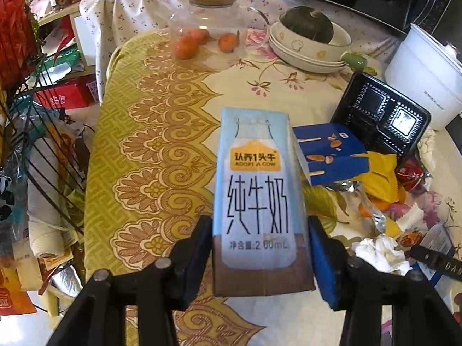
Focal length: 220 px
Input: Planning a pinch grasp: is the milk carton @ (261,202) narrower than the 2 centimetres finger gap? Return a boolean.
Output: False
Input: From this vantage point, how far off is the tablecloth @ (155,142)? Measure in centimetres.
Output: 23.5 centimetres
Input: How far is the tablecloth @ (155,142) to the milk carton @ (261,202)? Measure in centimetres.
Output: 18.6 centimetres
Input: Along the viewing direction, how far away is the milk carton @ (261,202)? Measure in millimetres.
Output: 103 millimetres
